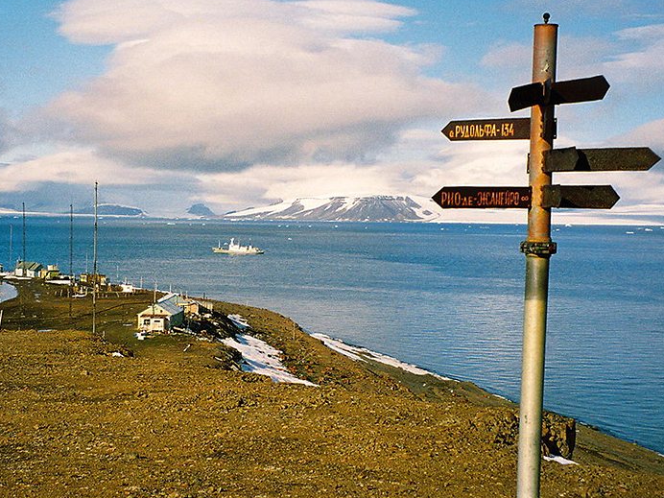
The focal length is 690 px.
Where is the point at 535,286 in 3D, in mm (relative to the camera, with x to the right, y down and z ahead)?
(2293, 423, 7917)

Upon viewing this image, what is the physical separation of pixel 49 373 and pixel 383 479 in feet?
53.4

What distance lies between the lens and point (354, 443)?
62.2 feet

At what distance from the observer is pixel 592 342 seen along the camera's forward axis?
6850 cm

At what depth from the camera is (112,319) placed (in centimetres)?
5554

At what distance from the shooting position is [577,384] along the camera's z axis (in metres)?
51.9

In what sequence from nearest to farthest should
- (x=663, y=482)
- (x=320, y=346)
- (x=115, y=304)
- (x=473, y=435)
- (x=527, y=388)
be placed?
(x=527, y=388) < (x=663, y=482) < (x=473, y=435) < (x=320, y=346) < (x=115, y=304)

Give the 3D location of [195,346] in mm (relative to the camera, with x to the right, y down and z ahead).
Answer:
(-8112, 5809, 40307)

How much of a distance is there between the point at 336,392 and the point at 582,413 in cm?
2470

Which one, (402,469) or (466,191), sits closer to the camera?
(466,191)

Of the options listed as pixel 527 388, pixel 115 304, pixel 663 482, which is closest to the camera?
pixel 527 388

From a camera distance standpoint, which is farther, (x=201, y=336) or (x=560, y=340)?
(x=560, y=340)

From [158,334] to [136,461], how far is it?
1129 inches

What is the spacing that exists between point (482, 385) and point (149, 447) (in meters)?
36.6

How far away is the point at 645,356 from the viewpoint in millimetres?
62229

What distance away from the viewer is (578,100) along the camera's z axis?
7.77 meters

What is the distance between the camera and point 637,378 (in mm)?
54070

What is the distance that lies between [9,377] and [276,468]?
14.3 m

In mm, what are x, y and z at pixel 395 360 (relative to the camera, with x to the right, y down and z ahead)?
(5300, 9320, 57978)

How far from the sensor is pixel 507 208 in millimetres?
8178

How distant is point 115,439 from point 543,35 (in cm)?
1518

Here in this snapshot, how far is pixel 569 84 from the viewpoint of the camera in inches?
305

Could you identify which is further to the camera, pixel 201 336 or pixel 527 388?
pixel 201 336
